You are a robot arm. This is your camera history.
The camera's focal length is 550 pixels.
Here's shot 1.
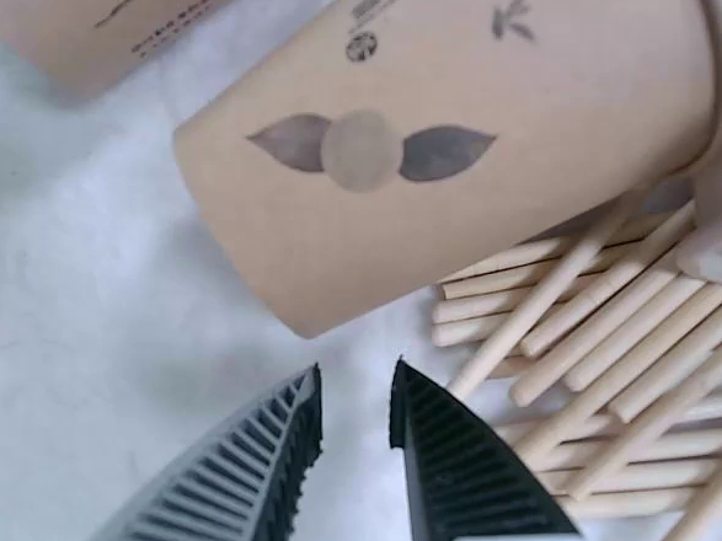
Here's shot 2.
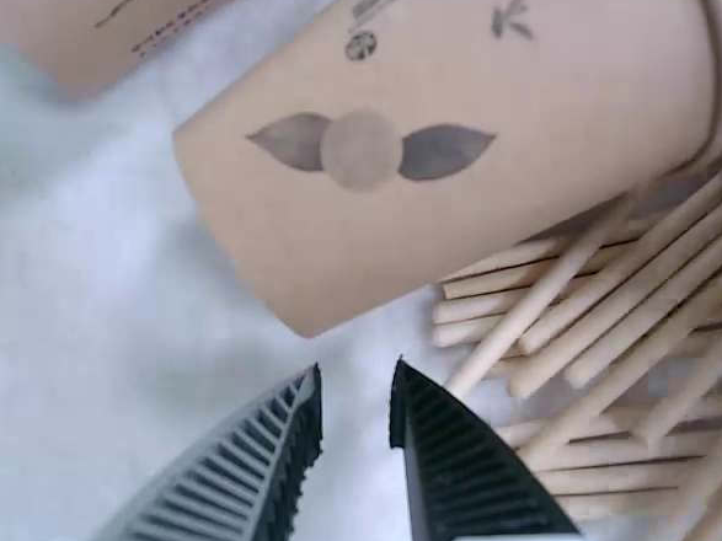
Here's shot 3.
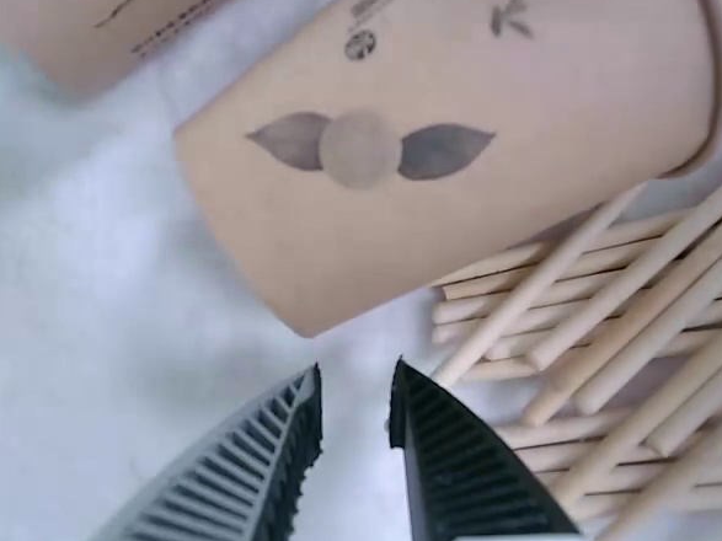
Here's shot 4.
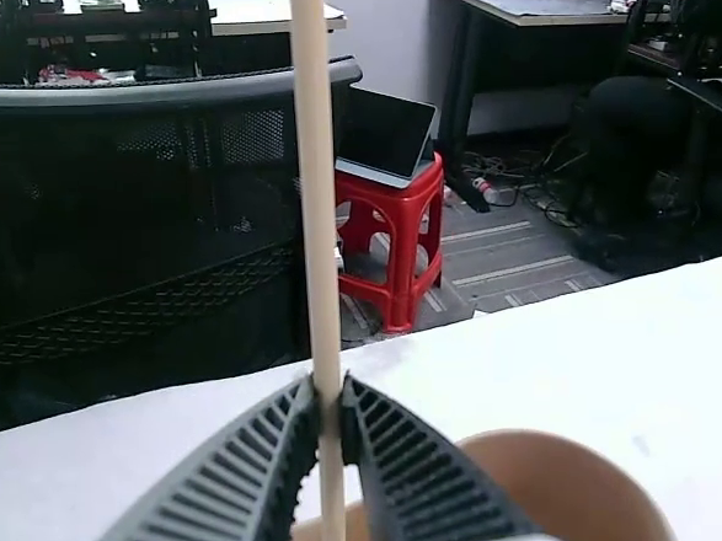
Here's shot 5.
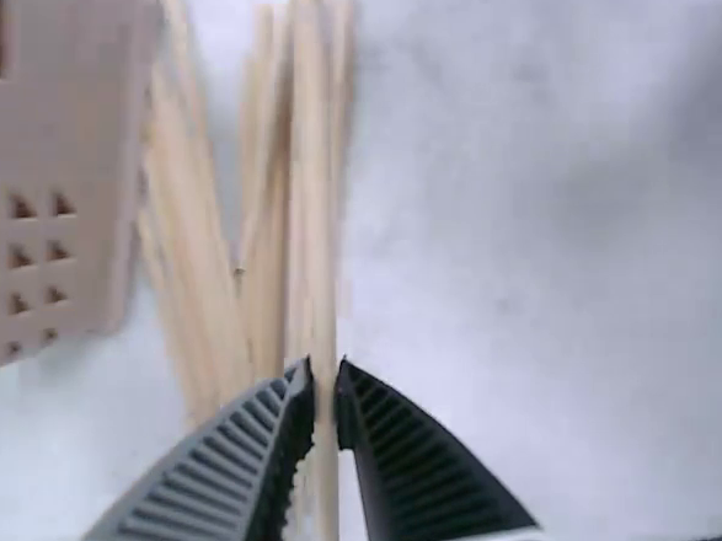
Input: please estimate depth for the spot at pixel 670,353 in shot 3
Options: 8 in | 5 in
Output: 5 in
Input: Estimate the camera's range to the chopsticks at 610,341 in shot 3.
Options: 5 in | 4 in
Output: 5 in
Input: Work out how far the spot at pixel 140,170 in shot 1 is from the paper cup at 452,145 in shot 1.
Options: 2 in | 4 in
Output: 4 in
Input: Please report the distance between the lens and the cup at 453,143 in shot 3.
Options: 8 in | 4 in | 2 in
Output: 4 in
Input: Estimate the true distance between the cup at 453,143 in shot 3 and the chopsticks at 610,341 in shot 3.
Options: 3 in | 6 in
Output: 3 in
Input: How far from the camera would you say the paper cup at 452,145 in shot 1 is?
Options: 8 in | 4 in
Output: 4 in
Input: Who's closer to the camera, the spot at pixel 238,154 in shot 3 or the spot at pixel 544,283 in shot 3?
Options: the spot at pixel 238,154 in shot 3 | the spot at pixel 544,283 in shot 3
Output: the spot at pixel 238,154 in shot 3
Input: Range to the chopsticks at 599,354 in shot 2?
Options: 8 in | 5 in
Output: 5 in
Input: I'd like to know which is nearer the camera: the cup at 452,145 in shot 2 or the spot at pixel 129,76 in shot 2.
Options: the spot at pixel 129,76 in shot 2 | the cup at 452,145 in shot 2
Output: the cup at 452,145 in shot 2
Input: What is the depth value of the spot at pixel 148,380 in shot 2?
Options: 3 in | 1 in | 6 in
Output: 6 in
